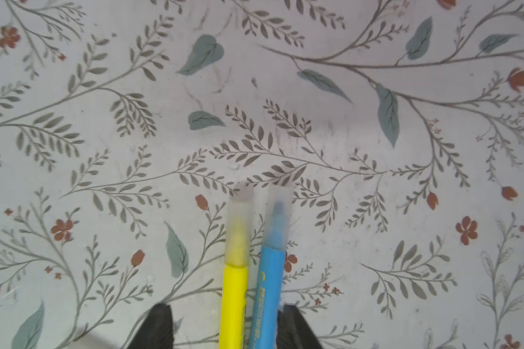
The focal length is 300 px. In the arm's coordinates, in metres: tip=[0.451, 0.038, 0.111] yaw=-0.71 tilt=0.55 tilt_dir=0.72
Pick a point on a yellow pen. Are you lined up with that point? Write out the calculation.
Yellow pen: pixel (235, 276)
Going straight down, the gripper lands at: (213, 249)
Error right in the image ≈ 0.013 m
Error up in the image ≈ -0.012 m
Image right, in the arm's axes = (cos(yaw), sin(yaw)) = (cos(-0.71), sin(-0.71)) = (0.758, -0.652)
Image up, in the arm's axes = (-sin(yaw), cos(yaw)) = (0.652, 0.758)
Move = error right * image right + error up * image up = 0.013 * (0.758, -0.652) + (-0.012) * (0.652, 0.758) = (0.002, -0.018) m
New position = tip + move = (0.451, 0.038) + (0.002, -0.018) = (0.453, 0.020) m
Length of the move = sqrt(0.002^2 + (-0.018)^2) = 0.018 m
Lined up (within 0.02 m)? 0.018 < 0.02, so yes
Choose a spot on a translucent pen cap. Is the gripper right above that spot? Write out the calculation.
Translucent pen cap: pixel (238, 225)
Going straight down, the gripper lands at: (213, 249)
Error right in the image ≈ 0.015 m
Error up in the image ≈ 0.015 m
Image right, in the arm's axes = (cos(yaw), sin(yaw)) = (cos(-0.71), sin(-0.71)) = (0.758, -0.652)
Image up, in the arm's axes = (-sin(yaw), cos(yaw)) = (0.652, 0.758)
Move = error right * image right + error up * image up = 0.015 * (0.758, -0.652) + 0.015 * (0.652, 0.758) = (0.021, 0.002) m
New position = tip + move = (0.451, 0.038) + (0.021, 0.002) = (0.472, 0.040) m
Length of the move = sqrt(0.021^2 + 0.002^2) = 0.021 m
Lined up (within 0.02 m)? 0.021 >= 0.02, so no
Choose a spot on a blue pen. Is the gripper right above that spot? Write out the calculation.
Blue pen: pixel (262, 332)
Going straight down, the gripper lands at: (213, 249)
Error right in the image ≈ 0.029 m
Error up in the image ≈ -0.045 m
Image right, in the arm's axes = (cos(yaw), sin(yaw)) = (cos(-0.71), sin(-0.71)) = (0.758, -0.652)
Image up, in the arm's axes = (-sin(yaw), cos(yaw)) = (0.652, 0.758)
Move = error right * image right + error up * image up = 0.029 * (0.758, -0.652) + (-0.045) * (0.652, 0.758) = (-0.007, -0.053) m
New position = tip + move = (0.451, 0.038) + (-0.007, -0.053) = (0.444, -0.015) m
Length of the move = sqrt((-0.007)^2 + (-0.053)^2) = 0.053 m
Lined up (within 0.02 m)? 0.053 >= 0.02, so no
